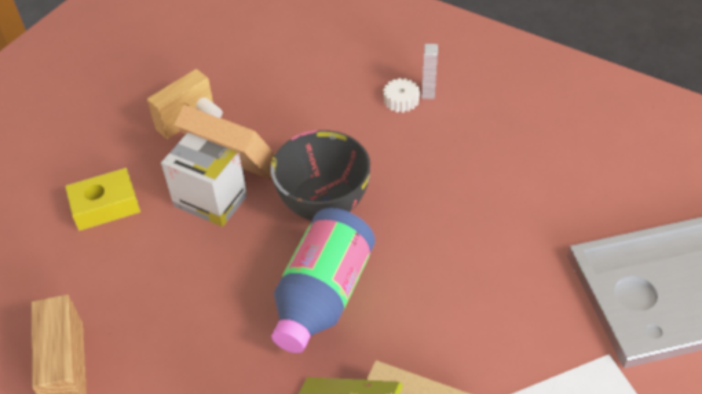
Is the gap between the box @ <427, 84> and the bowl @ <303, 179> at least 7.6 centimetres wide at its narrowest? yes
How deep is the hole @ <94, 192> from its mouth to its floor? 2.0 centimetres
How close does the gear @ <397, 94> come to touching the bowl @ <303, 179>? 10.4 centimetres
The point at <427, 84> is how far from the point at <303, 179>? 18.2 centimetres
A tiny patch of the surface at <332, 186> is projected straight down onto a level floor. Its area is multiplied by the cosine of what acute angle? 0 degrees
